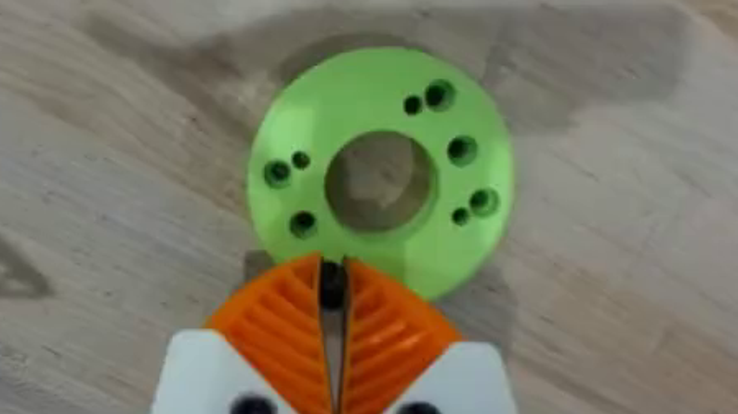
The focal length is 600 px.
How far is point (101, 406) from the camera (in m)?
0.244
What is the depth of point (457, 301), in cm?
23.4
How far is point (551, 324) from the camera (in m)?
0.237
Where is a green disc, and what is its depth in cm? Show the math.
Pixel: (377, 89)
Edge pixels: (259, 133), (511, 196)
Size in the image = √((511 − 259)² + (196 − 133)²) = 260 px
Physical size ≈ 8.8 cm
Distance from the camera = focal length × physical size ÷ size in the image = 600 × 8.8 ÷ 260 = 20.3 cm
